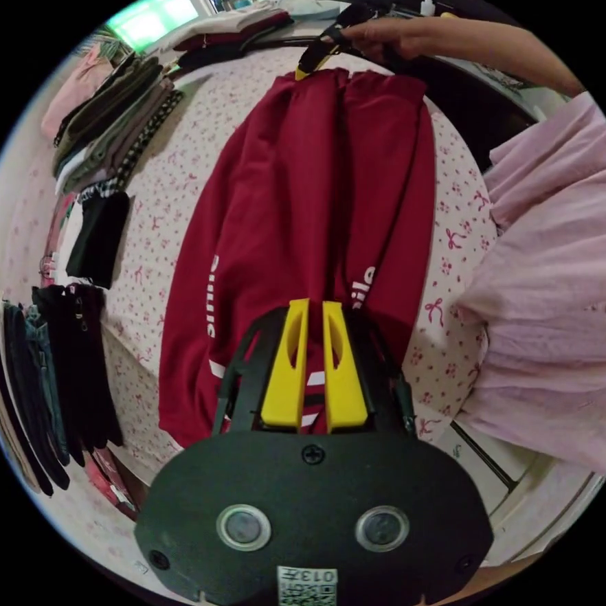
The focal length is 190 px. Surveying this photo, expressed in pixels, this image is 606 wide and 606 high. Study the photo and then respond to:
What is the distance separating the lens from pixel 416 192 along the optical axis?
18.7cm

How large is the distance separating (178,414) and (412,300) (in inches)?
14.22

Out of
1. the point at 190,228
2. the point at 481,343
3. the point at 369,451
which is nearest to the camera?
the point at 369,451

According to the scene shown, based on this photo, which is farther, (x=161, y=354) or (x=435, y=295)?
(x=161, y=354)

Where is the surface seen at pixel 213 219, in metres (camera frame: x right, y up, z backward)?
(-0.117, 0.107, -0.223)

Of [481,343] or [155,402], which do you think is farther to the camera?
[155,402]

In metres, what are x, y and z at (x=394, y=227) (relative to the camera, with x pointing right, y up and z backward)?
(0.100, 0.084, -0.191)

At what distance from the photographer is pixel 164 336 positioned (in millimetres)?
239

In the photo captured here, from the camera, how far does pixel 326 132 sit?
171 millimetres

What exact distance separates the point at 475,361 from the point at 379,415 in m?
0.22

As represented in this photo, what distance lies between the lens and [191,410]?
9.08 inches

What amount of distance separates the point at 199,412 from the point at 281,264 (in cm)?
22.9

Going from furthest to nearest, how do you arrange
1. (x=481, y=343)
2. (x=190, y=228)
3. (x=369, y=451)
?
(x=190, y=228)
(x=481, y=343)
(x=369, y=451)

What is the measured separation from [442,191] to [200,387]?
411mm

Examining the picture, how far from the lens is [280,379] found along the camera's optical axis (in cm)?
7.4

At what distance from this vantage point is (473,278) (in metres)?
0.18

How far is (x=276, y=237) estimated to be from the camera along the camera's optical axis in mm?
197

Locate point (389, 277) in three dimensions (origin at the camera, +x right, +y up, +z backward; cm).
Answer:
(9.1, 2.7, -19.0)

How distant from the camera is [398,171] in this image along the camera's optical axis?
187mm

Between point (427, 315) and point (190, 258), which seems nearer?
point (427, 315)

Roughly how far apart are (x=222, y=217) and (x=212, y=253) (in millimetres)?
49

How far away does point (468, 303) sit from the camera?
170 millimetres

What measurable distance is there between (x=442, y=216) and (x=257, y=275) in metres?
0.23
